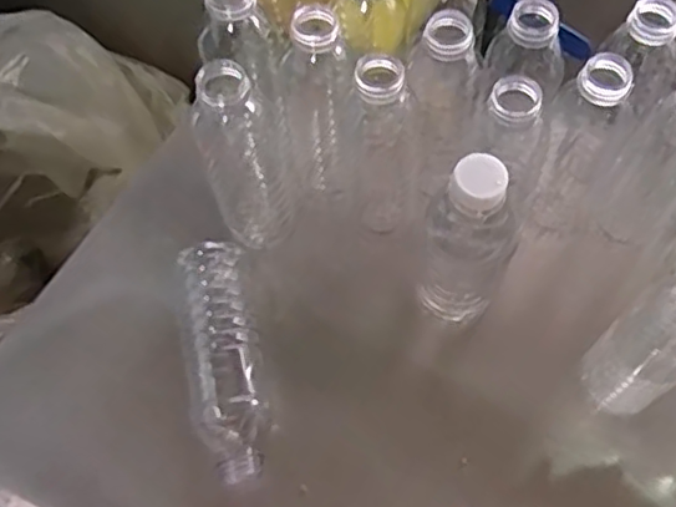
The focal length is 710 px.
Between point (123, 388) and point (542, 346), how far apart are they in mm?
390

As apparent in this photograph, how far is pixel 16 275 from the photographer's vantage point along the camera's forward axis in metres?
0.904

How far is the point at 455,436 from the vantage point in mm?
515

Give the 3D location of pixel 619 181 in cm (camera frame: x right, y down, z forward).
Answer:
(25.1, -6.3, 61.5)

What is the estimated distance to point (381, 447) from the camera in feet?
1.697

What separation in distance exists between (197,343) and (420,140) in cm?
23.8

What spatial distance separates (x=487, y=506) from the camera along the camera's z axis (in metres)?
0.491

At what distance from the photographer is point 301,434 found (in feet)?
1.751

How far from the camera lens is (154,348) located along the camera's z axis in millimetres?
561

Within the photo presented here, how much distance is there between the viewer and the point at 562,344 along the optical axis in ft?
2.250

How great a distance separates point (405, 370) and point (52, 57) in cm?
48.7

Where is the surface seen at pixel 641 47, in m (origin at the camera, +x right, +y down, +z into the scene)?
(0.209, -0.138, 0.481)

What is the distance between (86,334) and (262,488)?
0.190 metres

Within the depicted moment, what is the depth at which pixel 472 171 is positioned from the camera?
0.404m

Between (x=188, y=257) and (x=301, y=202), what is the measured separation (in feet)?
0.359

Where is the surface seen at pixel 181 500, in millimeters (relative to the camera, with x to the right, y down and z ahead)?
(-110, 178, 511)

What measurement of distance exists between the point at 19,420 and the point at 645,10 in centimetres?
52.9

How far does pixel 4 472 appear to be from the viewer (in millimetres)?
527
